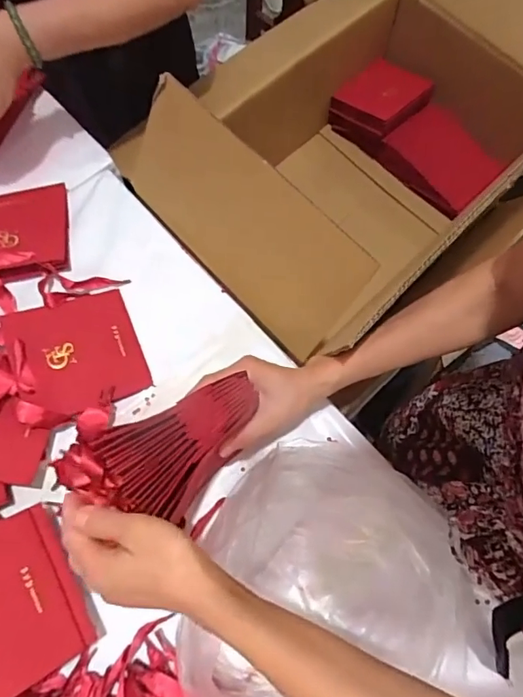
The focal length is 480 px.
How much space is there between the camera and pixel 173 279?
0.633 metres

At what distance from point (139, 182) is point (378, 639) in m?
0.614

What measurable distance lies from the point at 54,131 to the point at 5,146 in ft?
0.250

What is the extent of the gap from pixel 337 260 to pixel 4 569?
1.458ft

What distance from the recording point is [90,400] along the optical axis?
0.561 m

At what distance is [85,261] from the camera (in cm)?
63.4

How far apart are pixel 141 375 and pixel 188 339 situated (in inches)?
2.86

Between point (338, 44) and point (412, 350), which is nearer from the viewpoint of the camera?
point (412, 350)

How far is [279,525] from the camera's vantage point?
522mm

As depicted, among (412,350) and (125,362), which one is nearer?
(412,350)

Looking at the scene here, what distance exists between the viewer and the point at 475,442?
0.471m

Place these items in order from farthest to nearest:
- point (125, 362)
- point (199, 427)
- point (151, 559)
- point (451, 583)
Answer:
point (125, 362)
point (451, 583)
point (199, 427)
point (151, 559)

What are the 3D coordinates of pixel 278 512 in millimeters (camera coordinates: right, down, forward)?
(19, 168, 523)

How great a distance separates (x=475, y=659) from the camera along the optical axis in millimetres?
512

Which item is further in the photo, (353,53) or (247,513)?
(353,53)

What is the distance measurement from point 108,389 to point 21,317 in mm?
135

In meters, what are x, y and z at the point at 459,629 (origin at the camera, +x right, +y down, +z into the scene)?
(0.192, 0.266, 0.482)

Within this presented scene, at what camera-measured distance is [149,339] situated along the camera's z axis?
0.611 metres

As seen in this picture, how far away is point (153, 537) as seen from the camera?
0.366 metres

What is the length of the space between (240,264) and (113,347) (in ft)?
0.618

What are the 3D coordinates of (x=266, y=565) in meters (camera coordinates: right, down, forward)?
(0.007, 0.222, 0.527)

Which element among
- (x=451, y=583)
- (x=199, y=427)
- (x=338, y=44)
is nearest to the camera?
(x=199, y=427)

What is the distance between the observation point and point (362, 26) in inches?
29.59
